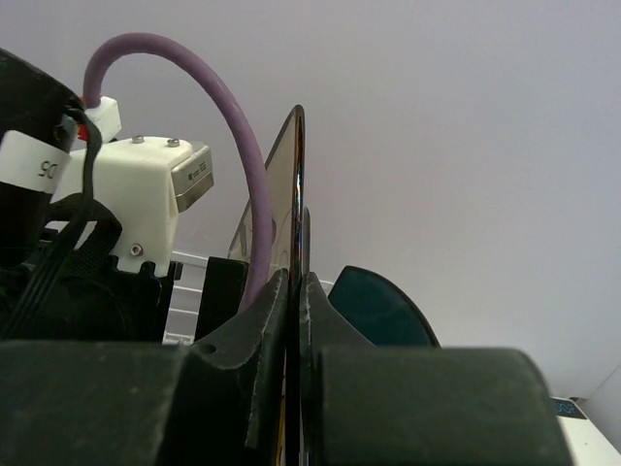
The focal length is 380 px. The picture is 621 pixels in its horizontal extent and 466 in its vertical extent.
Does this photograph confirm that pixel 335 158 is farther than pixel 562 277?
No

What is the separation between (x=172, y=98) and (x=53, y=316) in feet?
0.768

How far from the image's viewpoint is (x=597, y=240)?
1.536 ft

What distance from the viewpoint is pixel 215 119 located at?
33.4 cm

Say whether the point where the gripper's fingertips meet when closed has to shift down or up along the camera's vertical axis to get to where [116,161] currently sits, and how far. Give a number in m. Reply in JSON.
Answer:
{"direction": "up", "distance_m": 0.050}

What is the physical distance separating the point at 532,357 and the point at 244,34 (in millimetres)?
575

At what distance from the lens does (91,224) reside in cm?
17.1

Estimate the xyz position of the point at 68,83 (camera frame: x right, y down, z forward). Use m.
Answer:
(-0.194, -0.123, 0.300)

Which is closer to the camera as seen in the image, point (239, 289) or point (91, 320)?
point (91, 320)

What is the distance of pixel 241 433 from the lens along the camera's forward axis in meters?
0.052

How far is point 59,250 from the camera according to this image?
0.138 meters

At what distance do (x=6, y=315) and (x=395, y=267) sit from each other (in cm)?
38.0

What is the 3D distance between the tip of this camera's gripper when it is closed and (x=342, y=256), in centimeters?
28.1

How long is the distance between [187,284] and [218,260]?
23.5 centimetres

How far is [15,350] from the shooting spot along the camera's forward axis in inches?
1.36

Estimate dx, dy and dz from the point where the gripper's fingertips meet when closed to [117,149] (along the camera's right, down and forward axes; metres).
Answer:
(-0.083, -0.058, 0.024)

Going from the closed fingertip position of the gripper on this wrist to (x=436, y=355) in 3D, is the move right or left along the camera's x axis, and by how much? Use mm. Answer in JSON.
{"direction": "right", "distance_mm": 18}

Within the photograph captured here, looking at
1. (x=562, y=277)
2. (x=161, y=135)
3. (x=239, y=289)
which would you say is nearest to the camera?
(x=239, y=289)

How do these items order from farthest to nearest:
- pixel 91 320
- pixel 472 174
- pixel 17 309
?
pixel 472 174 > pixel 91 320 > pixel 17 309

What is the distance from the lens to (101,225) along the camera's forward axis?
0.556 feet

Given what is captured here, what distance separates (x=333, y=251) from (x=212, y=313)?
0.245 m

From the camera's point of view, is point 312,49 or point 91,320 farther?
point 312,49

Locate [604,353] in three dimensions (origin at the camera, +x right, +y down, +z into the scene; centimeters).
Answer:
(45.8, 17.9, 58.5)

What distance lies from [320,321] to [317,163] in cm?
29.0

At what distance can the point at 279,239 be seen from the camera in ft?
0.511

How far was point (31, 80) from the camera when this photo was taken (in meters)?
0.097

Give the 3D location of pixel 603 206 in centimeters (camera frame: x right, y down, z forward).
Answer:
(34.5, -3.8, 44.3)
